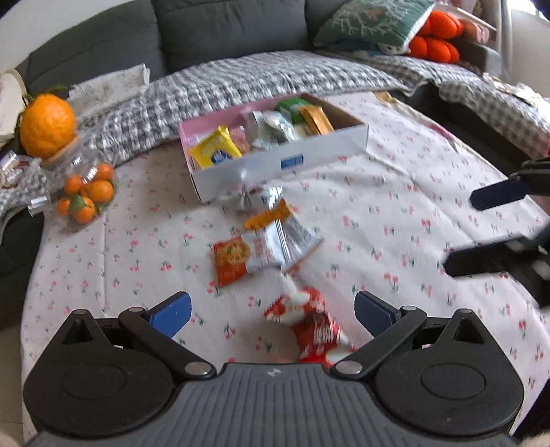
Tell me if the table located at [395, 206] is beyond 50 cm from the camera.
No.
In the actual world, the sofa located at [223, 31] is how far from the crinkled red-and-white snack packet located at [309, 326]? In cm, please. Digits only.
94.5
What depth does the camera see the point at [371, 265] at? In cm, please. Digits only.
21.9
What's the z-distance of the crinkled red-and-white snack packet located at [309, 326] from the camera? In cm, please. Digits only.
16.7
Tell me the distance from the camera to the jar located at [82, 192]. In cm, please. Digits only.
31.7
